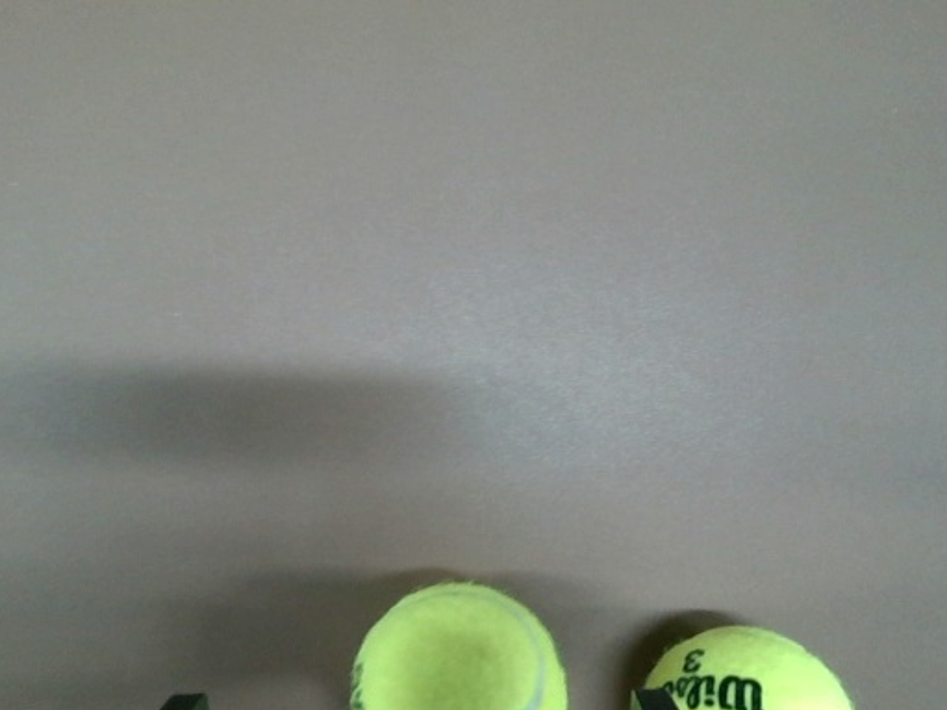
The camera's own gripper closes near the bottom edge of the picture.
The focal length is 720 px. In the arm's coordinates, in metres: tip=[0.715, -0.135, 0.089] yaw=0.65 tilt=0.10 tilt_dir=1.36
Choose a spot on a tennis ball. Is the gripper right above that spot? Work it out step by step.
Tennis ball: at (458, 699)
Going straight down, the gripper lands at: (419, 647)
Gap right in the picture ~ 0.010 m
Gap up in the picture ~ -0.011 m
Picture right, in the arm's axes = (cos(yaw), sin(yaw)) = (cos(0.65), sin(0.65)) = (0.796, 0.605)
Picture up, in the arm's axes = (-sin(yaw), cos(yaw)) = (-0.605, 0.796)
Move = gap right * picture right + gap up * picture up = 0.010 * (0.796, 0.605) + (-0.011) * (-0.605, 0.796) = (0.015, -0.003) m
Goal = tip + move = (0.715, -0.135) + (0.015, -0.003) = (0.730, -0.138) m
Distance to move = sqrt(0.015**2 + (-0.003)**2) = 0.015 m
Lined up (within 0.02 m)? 0.015 < 0.02, so yes
